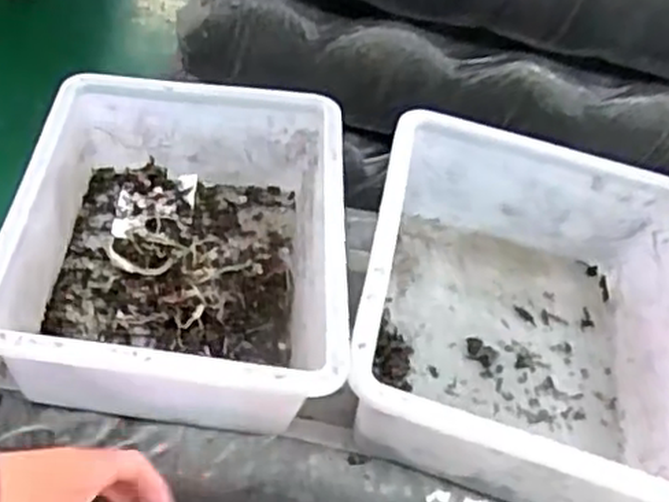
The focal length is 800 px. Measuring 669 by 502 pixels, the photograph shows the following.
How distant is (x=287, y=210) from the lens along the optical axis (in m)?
0.834

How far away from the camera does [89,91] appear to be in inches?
29.67

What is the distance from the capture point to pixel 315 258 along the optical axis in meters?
0.706

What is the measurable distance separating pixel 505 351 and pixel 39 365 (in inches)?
16.73

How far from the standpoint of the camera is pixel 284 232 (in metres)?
0.809

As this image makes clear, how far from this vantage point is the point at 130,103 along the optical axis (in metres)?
0.772

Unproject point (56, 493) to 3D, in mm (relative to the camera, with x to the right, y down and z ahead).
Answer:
(-162, 143, 448)

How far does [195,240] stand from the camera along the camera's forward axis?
0.760 m

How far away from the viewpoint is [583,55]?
1223mm

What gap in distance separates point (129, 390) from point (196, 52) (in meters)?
0.765

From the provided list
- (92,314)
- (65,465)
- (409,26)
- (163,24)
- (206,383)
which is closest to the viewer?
(65,465)

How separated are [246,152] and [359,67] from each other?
472 mm

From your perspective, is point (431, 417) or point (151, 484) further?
point (431, 417)

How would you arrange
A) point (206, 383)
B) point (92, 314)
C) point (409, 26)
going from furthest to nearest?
point (409, 26) → point (92, 314) → point (206, 383)

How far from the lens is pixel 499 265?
858 millimetres

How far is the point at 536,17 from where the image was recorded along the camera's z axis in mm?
1239

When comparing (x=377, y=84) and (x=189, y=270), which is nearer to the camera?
(x=189, y=270)

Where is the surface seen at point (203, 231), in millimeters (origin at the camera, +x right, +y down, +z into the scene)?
(-129, -20, 775)

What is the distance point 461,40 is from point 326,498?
2.470 ft

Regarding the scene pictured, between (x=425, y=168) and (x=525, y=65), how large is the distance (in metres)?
0.461

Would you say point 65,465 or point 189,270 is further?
point 189,270

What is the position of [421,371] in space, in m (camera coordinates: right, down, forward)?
(0.072, 0.106, 0.737)

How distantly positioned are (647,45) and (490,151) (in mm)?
496
